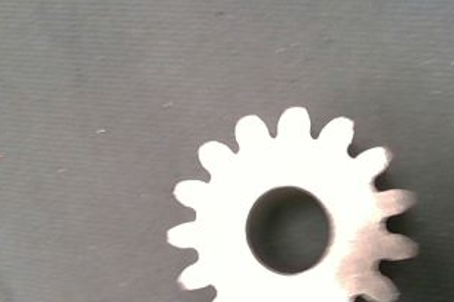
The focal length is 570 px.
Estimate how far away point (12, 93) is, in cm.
13.2
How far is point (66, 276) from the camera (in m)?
0.13
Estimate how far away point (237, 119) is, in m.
0.12
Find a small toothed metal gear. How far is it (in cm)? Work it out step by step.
Location: (293, 159)
Opposite edges: (195, 218), (412, 240)
Size in the image = √((412 − 195)² + (240 − 218)²) = 218 px
Actual size ≈ 3.7 cm
Distance from the camera = focal length × actual size / size in the image = 570 × 3.7 / 218 = 9.7 cm
